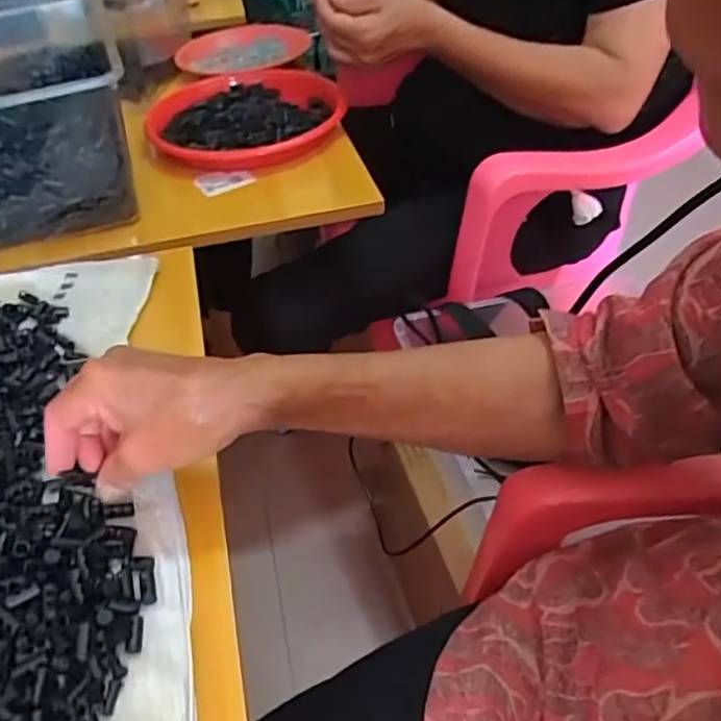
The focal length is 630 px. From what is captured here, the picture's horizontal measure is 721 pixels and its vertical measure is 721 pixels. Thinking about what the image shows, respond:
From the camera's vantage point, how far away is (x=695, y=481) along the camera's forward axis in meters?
0.40

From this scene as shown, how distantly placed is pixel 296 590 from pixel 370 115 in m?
0.73

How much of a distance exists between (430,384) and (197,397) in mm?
133

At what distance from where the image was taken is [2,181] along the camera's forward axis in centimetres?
56.6

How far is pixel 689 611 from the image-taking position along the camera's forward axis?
33.0cm

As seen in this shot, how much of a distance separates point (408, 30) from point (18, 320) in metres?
0.50

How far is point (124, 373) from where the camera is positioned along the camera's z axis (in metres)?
0.32

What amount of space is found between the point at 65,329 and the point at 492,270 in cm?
50.4

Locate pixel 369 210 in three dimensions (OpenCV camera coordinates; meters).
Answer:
(0.005, -0.149, 0.653)

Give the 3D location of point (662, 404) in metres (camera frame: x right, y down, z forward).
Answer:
(0.152, 0.024, 0.336)

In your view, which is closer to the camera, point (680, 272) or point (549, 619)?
point (680, 272)

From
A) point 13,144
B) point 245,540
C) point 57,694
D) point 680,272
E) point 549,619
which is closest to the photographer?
point 57,694

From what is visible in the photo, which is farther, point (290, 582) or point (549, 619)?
point (290, 582)

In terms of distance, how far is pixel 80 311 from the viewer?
531 mm

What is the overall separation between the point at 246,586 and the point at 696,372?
716 millimetres

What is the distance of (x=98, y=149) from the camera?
59.8 centimetres

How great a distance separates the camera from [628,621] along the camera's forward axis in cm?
34.9

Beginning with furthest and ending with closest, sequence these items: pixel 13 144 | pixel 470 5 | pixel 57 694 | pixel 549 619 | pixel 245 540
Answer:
pixel 245 540
pixel 470 5
pixel 13 144
pixel 549 619
pixel 57 694

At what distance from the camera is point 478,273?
30.08 inches

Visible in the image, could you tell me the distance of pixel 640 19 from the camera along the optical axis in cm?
69.9

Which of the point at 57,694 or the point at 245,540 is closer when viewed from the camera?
the point at 57,694

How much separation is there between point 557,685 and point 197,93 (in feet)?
2.58

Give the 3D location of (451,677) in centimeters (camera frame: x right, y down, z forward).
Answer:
(5.4, 19.4, 37.4)
